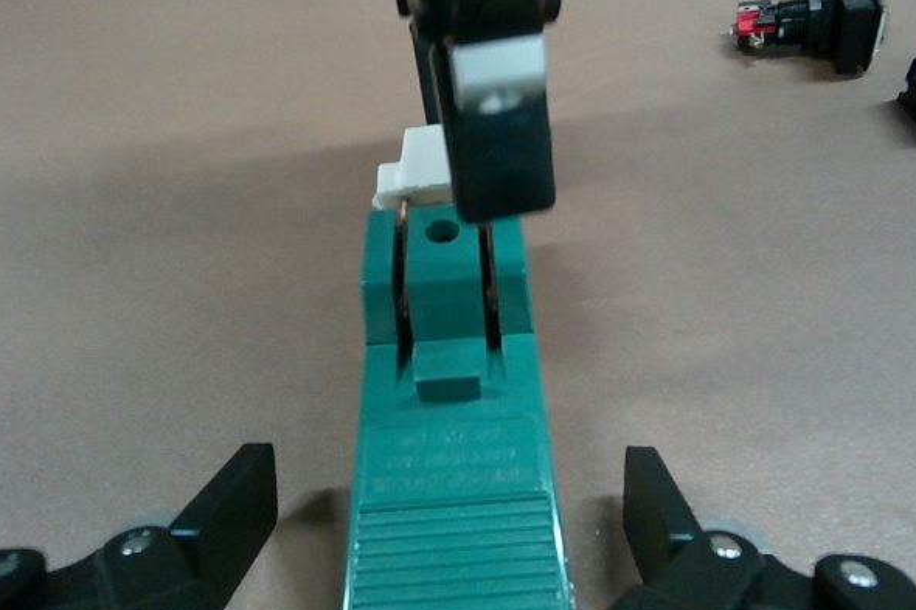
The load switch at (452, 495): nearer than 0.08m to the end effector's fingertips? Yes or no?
yes

